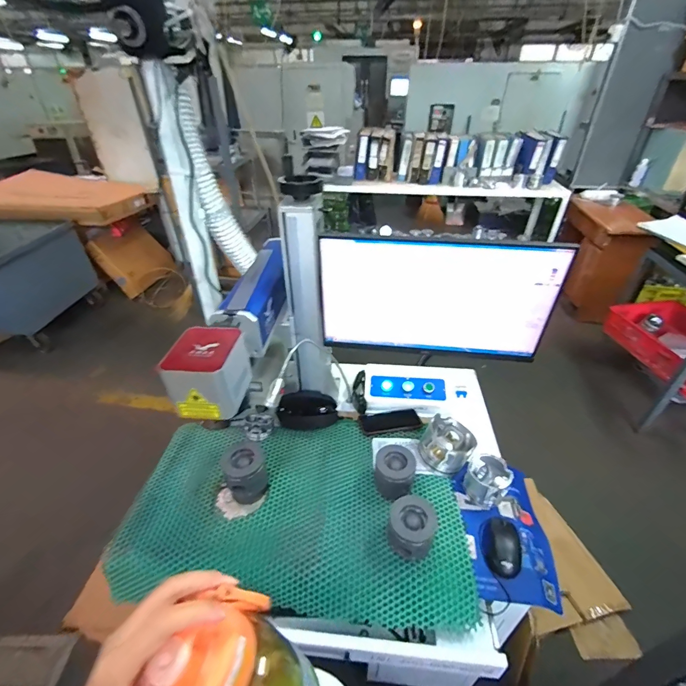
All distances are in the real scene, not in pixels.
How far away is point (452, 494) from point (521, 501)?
164 millimetres

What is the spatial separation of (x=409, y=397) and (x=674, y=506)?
46.57 inches

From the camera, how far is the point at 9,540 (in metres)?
1.673

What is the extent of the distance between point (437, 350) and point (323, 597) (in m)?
0.572

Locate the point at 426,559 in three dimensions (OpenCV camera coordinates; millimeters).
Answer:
(162, 422, 709)

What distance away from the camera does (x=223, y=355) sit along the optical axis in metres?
0.577

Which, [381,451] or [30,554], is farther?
[30,554]

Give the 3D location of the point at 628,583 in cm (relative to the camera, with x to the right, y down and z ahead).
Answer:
(104.9, 88.1, 133.1)

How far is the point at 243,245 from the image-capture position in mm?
1096

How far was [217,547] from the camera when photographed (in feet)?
2.422

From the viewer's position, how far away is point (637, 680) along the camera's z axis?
0.691m

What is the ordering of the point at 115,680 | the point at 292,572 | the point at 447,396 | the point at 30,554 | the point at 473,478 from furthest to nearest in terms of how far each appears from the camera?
the point at 30,554 > the point at 447,396 > the point at 473,478 > the point at 292,572 > the point at 115,680

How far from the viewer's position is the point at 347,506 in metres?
0.792

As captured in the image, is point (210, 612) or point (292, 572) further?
point (292, 572)

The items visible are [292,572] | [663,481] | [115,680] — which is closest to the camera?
[115,680]

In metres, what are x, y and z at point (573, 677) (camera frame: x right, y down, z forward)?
(0.805, 1.170, 1.270)

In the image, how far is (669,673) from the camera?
614 millimetres

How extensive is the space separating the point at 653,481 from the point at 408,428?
1.274 meters

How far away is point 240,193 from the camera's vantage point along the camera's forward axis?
8.727 ft

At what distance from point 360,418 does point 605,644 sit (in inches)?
47.26

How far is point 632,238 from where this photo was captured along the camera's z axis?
7.232 ft

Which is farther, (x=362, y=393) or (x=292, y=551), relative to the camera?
(x=362, y=393)

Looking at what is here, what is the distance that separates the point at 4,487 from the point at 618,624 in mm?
2597
